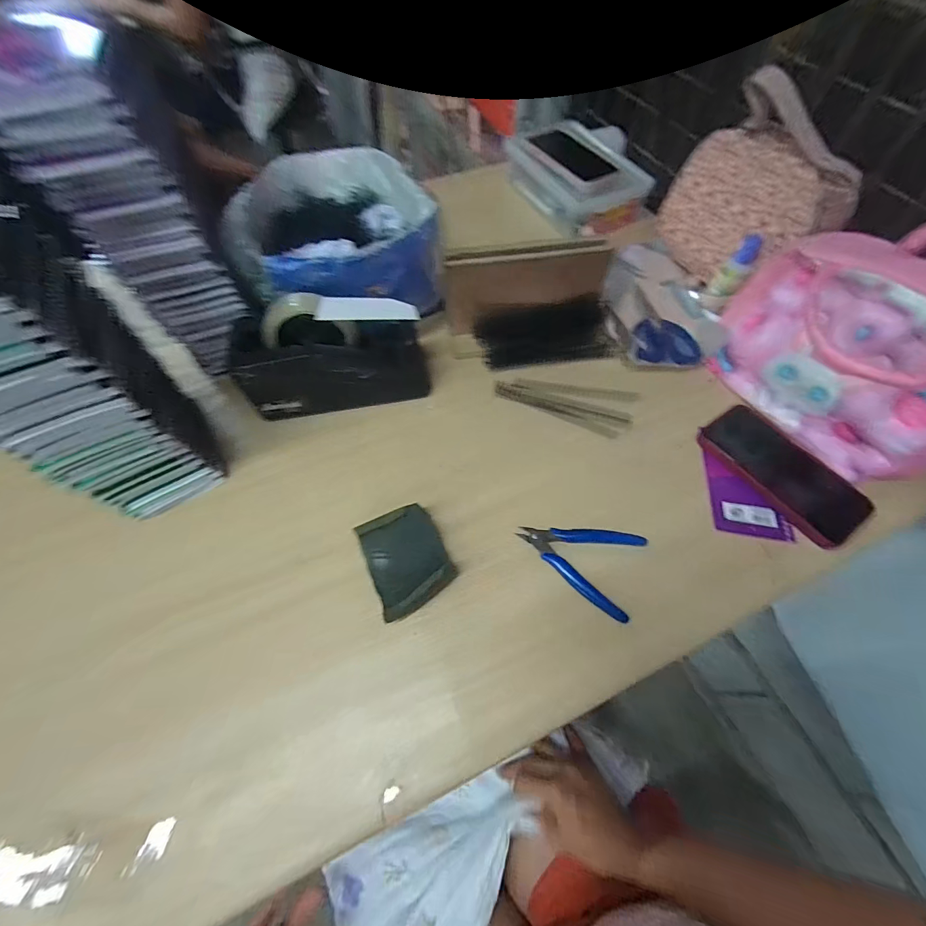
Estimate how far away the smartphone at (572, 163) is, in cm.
64.0
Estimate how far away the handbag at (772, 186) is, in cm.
50.3
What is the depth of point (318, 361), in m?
0.407
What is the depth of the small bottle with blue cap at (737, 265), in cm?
50.2
